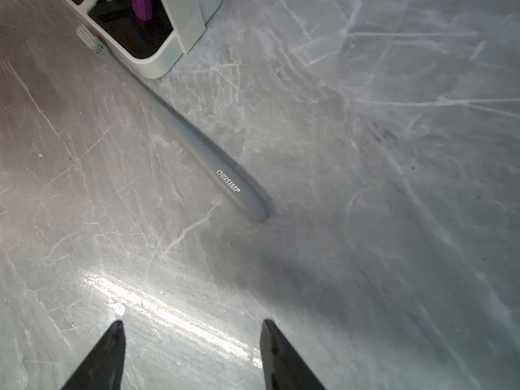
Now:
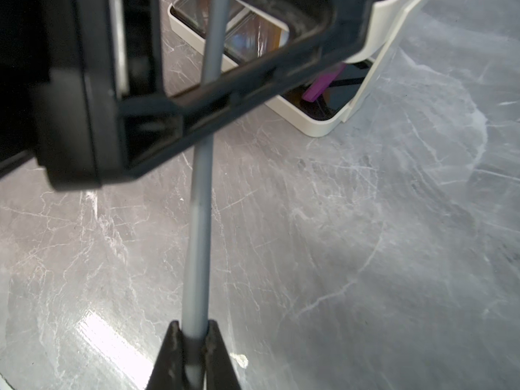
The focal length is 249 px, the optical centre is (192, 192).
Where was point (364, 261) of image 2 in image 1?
[227, 179]
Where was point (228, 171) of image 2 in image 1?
[82, 109]
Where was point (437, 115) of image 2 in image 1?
out of view
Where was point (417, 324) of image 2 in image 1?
[281, 234]
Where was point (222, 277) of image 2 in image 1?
[91, 230]
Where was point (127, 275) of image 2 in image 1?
[3, 250]
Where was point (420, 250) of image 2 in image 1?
[285, 152]
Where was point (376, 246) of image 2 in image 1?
[240, 158]
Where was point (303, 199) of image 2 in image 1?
[163, 122]
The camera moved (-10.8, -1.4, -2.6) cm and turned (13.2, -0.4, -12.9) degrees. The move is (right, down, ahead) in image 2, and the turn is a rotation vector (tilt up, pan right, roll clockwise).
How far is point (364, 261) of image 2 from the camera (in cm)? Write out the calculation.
In image 1: (227, 179)
Lens distortion: small
Without the rotation = (227, 179) rotated by (-13.2, 0.4, 12.9) degrees = (225, 245)
Shift in x = 225 − 364 = -139 px
Pixels from centre = 225 − 192 = 33 px
Depth = (focal length × move right − pixels from centre × move ahead) / shift = (249 × (-10.8) − 33 × (-2.6)) / (-139) = (-2689.2 − (-85.8)) / (-139) = -2603.4 / (-139) = 18.7 cm
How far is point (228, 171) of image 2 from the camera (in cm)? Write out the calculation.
In image 1: (82, 109)
Lens distortion: small, but non-square pixels can throw off triangulation
Depth by eye ≈ 23.2 cm
